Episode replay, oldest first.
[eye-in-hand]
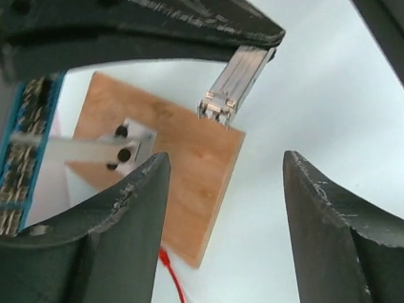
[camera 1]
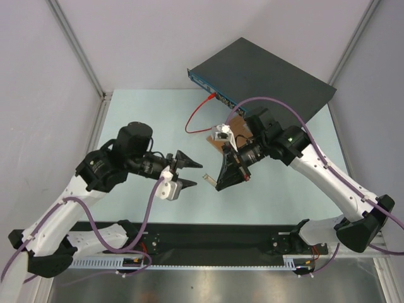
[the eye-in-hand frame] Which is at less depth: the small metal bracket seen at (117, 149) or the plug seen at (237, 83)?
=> Closer: the plug
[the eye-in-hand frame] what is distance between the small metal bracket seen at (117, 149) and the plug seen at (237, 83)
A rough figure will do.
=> Approximately 50 cm.
